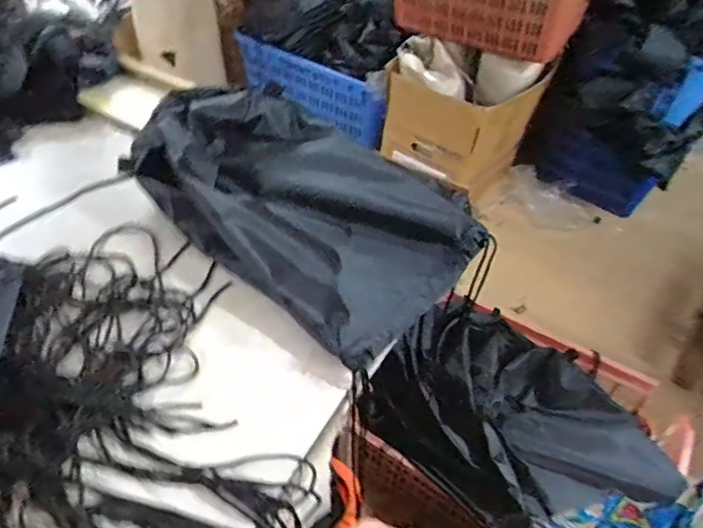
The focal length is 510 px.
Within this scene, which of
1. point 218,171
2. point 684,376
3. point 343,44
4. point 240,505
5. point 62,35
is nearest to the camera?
point 240,505

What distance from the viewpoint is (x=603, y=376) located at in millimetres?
1048

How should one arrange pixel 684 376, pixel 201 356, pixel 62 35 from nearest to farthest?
pixel 201 356 < pixel 62 35 < pixel 684 376

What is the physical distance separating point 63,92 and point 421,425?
2.578 feet

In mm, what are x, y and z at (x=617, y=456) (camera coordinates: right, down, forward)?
(446, 323, 860)

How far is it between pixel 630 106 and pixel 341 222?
1118mm

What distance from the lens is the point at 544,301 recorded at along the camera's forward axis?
1.79m

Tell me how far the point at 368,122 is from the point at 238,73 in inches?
29.69

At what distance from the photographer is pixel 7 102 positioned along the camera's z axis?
0.78 m

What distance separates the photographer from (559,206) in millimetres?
1741

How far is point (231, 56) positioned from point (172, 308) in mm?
1731

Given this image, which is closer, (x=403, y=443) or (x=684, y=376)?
(x=403, y=443)

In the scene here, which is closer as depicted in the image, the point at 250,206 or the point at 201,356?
the point at 201,356

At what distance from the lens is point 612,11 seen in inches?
50.02

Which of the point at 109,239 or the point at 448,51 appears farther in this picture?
the point at 448,51

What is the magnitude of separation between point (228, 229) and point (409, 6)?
1223 mm

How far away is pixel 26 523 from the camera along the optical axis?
0.42 meters

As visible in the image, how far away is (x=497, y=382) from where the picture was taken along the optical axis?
3.024ft

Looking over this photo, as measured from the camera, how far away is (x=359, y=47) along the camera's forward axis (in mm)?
1653

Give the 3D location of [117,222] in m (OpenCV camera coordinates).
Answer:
(-0.299, -0.053, 0.654)

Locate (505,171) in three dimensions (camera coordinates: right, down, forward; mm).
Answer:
(510, -304, 1695)

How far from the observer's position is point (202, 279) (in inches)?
23.38

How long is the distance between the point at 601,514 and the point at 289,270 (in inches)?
14.42
